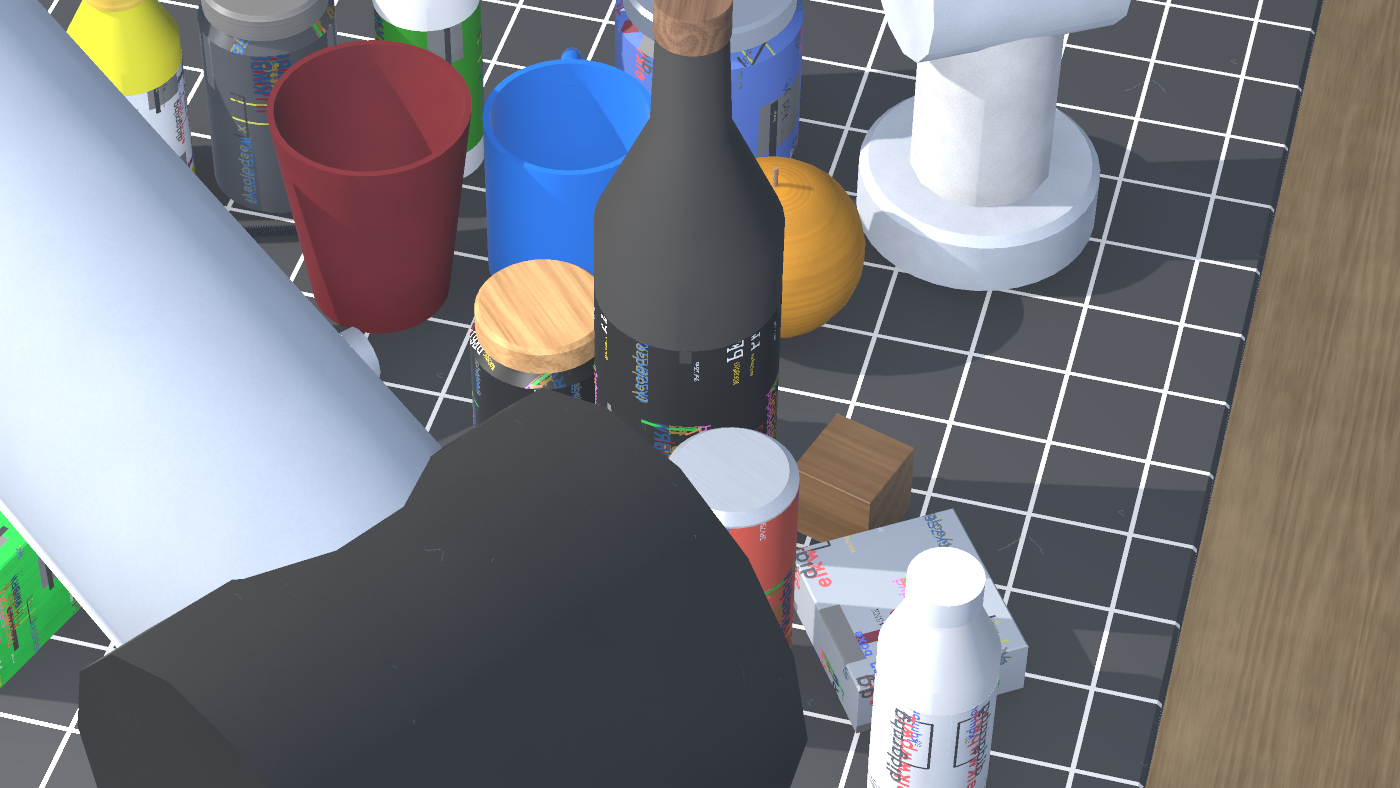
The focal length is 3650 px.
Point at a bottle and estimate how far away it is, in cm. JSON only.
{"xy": [935, 679], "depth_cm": 140.0}
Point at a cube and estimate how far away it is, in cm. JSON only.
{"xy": [852, 481], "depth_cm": 155.2}
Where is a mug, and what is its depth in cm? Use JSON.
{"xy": [556, 135], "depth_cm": 169.1}
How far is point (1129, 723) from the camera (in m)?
1.51
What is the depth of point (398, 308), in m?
1.65
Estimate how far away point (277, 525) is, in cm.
74.6
